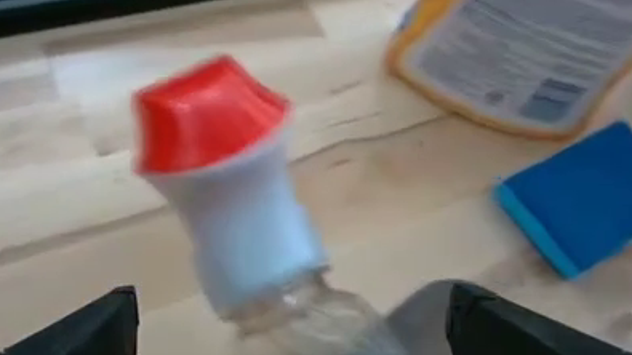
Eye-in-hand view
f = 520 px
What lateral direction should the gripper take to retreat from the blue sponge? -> Left.
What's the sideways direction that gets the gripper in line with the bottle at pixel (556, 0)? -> Right.
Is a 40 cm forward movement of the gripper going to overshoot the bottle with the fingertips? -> Yes.
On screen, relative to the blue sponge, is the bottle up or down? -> Up.
